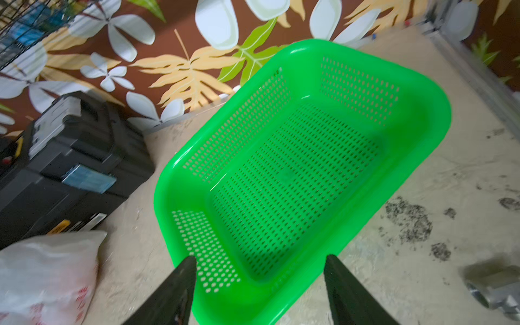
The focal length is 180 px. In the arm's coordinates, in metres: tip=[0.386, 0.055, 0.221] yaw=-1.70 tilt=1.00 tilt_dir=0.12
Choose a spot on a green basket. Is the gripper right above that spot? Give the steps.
Green basket: at (279, 181)
Spot straight below the gripper: (299, 267)
Offset right in the picture: about -0.040 m
Offset up in the picture: about 0.128 m
Picture right, in the arm's axes = (cos(yaw), sin(yaw)) = (cos(-1.70), sin(-1.70)) = (-0.129, -0.992)
Picture up, in the arm's axes = (-sin(yaw), cos(yaw)) = (0.992, -0.129)
Move = offset right * picture right + offset up * picture up = -0.040 * (-0.129, -0.992) + 0.128 * (0.992, -0.129) = (0.132, 0.023) m
New position = tip + move = (0.386, 0.055) + (0.132, 0.023) = (0.518, 0.078) m
Length of the move = sqrt(0.132^2 + 0.023^2) = 0.134 m
Lined up (within 0.02 m)? 0.134 >= 0.02, so no
